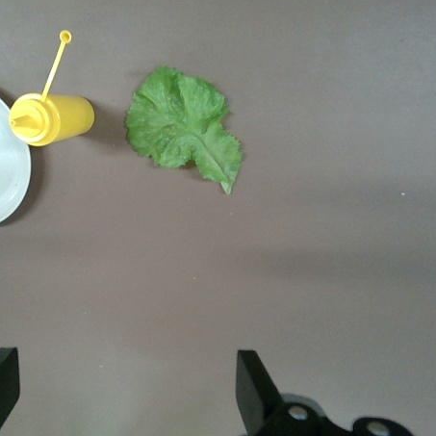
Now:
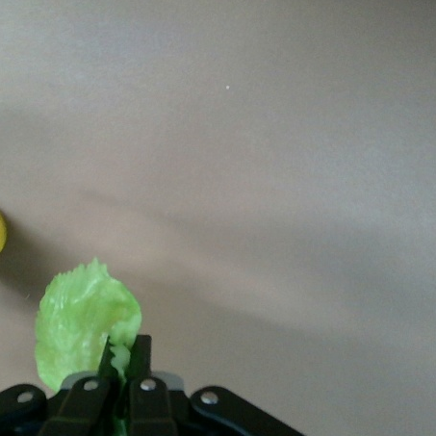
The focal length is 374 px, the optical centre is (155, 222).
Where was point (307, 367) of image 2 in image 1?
[280, 131]
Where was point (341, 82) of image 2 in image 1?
out of view
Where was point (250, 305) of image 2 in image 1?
[237, 104]
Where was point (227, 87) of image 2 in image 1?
out of view
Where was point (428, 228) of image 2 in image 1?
[324, 25]
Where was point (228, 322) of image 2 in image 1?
[228, 118]
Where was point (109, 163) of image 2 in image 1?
[140, 48]
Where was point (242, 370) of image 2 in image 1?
[244, 144]
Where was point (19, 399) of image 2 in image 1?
on the gripper
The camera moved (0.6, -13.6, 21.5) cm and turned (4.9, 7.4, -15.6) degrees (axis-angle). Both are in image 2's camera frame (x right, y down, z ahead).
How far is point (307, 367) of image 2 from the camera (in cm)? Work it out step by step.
Same point in image 1: (280, 131)
Lens distortion: small
With the camera's turn undone = (280, 131) rotated by (-4.9, -7.4, 15.6) degrees = (242, 195)
Disparity in y = 195 - 367 = -172 px
Pixels from centre = 195 - 222 = -27 px
Depth = (focal length * move down - pixels from centre * move ahead) / disparity = (374 * (-13.6) - (-27) * 21.5) / (-172) = (-5086.4 - (-580.5)) / (-172) = -4505.9 / (-172) = 26.2 cm
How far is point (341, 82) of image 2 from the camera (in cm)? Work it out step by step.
Same point in image 1: out of view, so can't triangulate
Depth by eye ~ 22.1 cm
